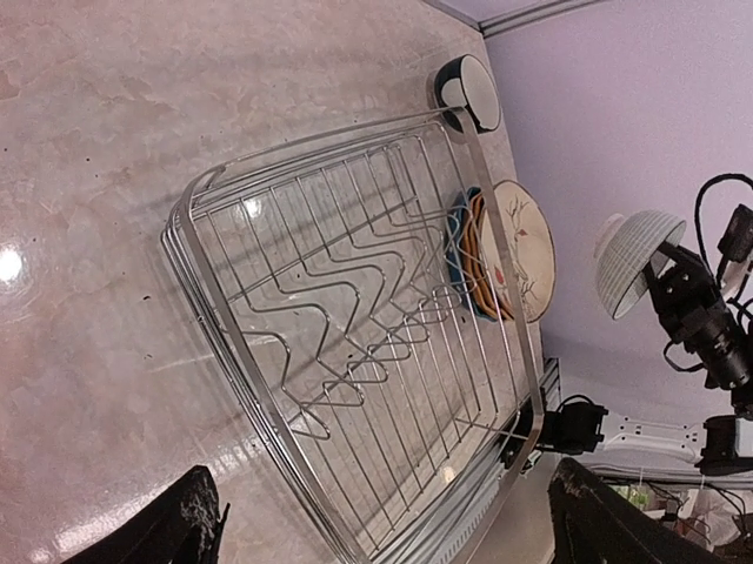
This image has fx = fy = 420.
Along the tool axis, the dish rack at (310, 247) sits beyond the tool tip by 28.5 cm.
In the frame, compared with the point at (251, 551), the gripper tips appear higher.
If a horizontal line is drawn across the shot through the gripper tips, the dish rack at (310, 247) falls above it.
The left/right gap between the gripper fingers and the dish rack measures 6.1 cm left.
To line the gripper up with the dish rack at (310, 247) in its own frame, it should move 6.1 cm left and 4.7 cm down.
